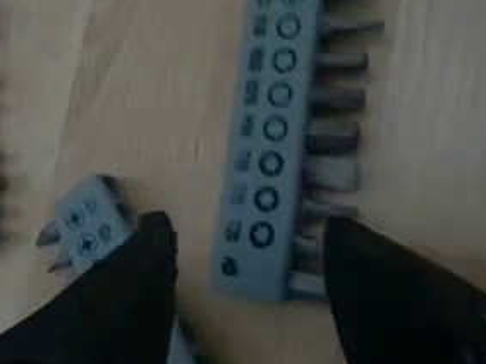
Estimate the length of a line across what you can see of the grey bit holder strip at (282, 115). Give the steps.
Actual size ≈ 2.8 cm
Endpoints: (234, 109), (357, 126)
Size in the image = √((357 - 234)² + (126 - 109)²) = 124 px
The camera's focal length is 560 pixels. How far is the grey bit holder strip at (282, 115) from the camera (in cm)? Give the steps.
Depth = focal length × actual size / size in the image = 560 × 2.8 / 124 = 12.6 cm
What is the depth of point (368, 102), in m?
0.127
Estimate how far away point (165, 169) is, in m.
0.147
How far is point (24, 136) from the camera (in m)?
0.169
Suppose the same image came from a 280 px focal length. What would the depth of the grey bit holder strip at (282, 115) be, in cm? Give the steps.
Depth = focal length × actual size / size in the image = 280 × 2.8 / 124 = 6.3 cm
